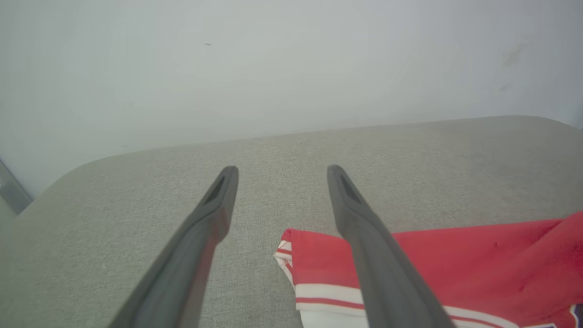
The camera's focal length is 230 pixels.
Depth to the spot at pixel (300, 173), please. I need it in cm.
about 33.5 cm
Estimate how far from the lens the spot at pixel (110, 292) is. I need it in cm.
about 20.4 cm
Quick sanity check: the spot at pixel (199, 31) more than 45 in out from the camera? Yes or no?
no
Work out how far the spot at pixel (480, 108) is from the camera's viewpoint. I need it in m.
about 0.692 m
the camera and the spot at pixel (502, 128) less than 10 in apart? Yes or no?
no
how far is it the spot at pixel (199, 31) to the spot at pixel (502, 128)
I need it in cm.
about 66.5 cm
